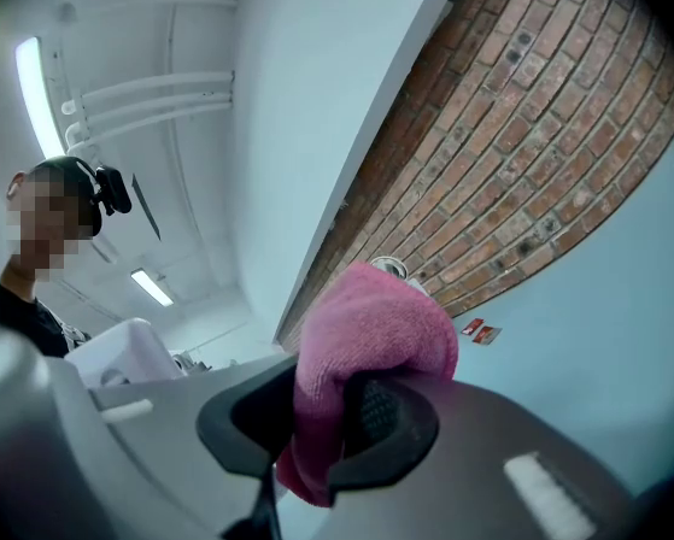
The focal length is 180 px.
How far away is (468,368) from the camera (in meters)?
0.334

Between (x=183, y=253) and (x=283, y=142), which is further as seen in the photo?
(x=183, y=253)

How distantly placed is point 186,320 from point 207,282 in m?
1.071

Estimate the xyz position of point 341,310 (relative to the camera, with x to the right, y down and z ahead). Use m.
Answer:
(0.003, 0.021, 0.095)

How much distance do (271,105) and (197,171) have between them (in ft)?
5.153

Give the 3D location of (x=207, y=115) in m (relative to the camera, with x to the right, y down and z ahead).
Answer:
(-1.212, -1.489, 1.162)

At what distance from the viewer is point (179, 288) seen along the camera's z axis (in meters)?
2.988

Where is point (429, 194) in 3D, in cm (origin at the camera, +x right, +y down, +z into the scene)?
(30.6, -24.3, 53.9)

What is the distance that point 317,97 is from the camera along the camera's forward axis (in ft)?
1.697

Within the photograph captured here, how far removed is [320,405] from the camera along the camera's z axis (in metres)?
0.074

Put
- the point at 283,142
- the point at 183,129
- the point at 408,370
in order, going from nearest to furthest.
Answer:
the point at 408,370, the point at 283,142, the point at 183,129

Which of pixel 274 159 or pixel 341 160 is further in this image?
pixel 274 159

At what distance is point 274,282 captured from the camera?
1.696 meters

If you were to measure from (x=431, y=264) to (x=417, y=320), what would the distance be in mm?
635

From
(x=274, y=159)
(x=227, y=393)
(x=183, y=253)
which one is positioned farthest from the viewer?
(x=183, y=253)

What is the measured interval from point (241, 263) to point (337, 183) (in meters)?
2.561

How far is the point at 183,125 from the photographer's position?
3.604 feet

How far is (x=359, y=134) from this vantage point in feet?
1.622

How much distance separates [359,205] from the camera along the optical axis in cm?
77.1

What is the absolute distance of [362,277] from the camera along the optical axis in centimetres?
10.7

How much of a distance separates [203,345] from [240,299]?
4.519ft

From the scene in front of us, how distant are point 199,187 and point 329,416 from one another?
2.634m

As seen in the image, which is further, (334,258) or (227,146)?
(227,146)
